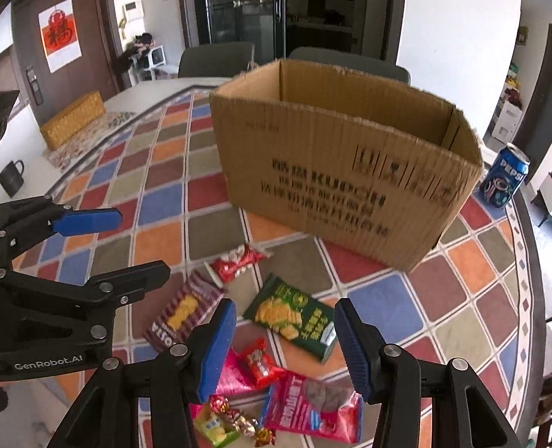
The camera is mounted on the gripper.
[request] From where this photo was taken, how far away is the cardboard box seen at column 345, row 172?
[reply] Around 18.0 centimeters
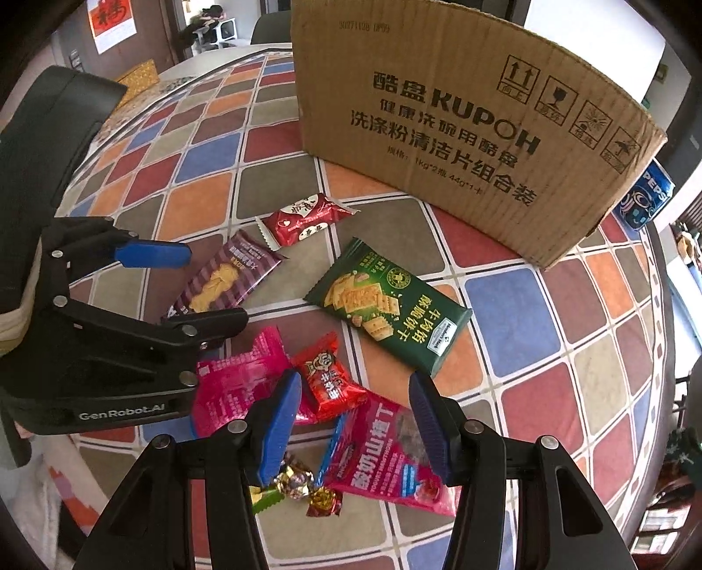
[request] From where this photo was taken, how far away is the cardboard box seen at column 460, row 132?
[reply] Around 12.5 centimeters
